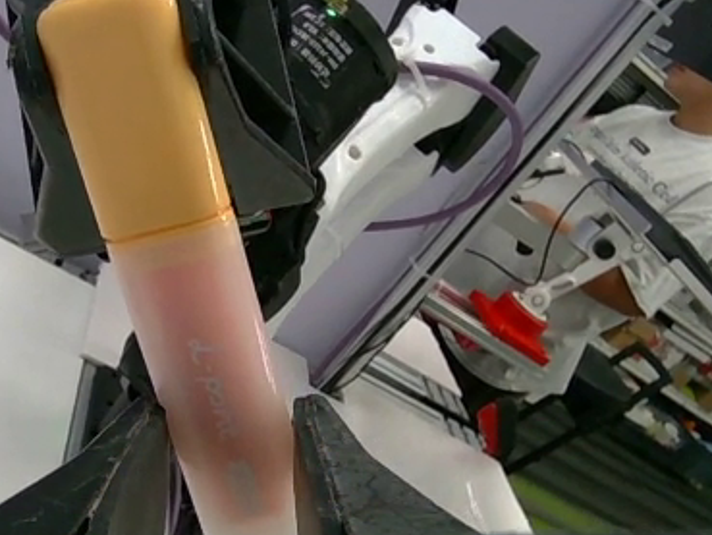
Point (396,24) vs point (601,315), which is nearer the lens? Point (396,24)
How far away does point (357,112) sit from the point where this was shot? Don't use digits. Thirty-two centimetres
Distance of point (122,329) from the lens? Don't use digits. Seventy-one centimetres
How far is point (396,24) from point (12,253)? Don't use digits. Forty-three centimetres
